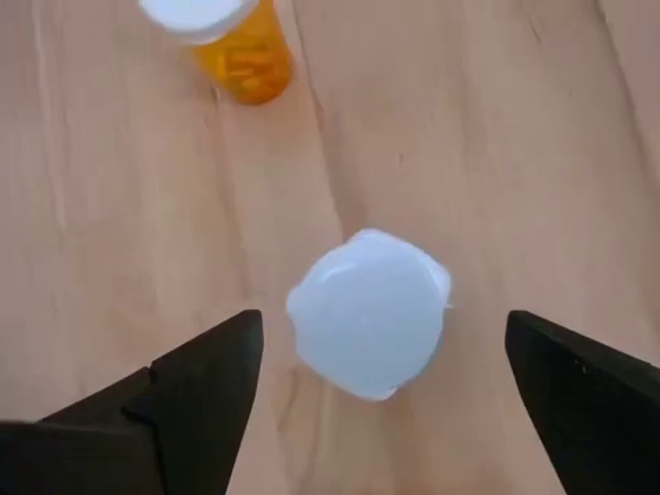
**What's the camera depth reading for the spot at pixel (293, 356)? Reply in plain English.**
Its depth is about 195 millimeters.

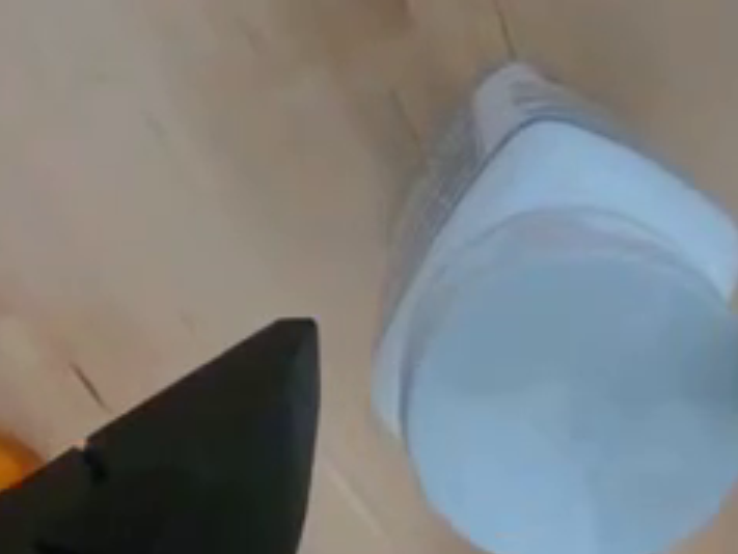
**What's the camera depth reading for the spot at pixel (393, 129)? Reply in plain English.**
Its depth is about 182 millimeters.

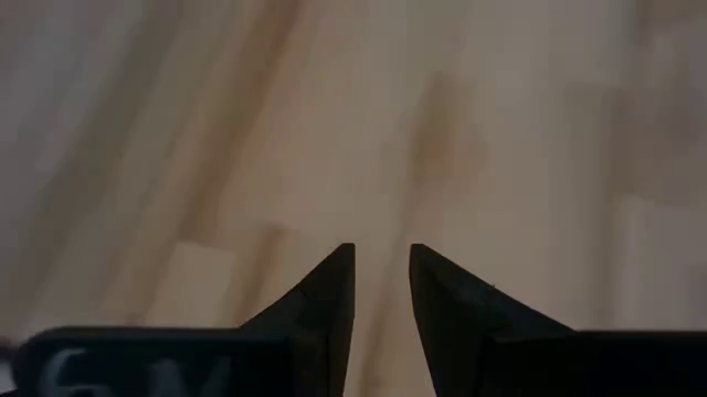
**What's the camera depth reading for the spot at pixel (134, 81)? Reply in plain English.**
Its depth is about 256 millimeters.

